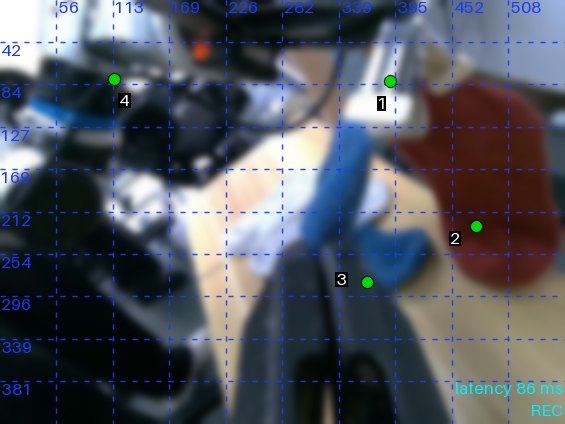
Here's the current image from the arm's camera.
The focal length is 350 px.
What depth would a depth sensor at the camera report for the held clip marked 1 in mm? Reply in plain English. I'd say 115 mm.
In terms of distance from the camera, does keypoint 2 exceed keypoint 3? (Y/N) Y
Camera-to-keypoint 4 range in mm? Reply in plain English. Looks like 235 mm.
